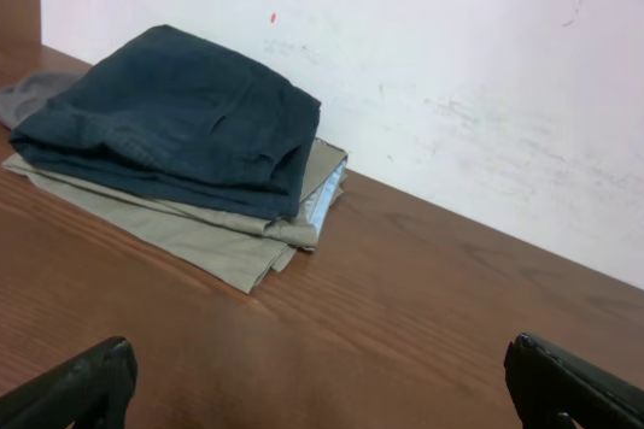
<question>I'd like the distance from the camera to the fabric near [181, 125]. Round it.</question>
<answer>0.42 m.</answer>
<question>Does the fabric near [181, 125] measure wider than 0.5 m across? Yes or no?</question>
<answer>No.</answer>
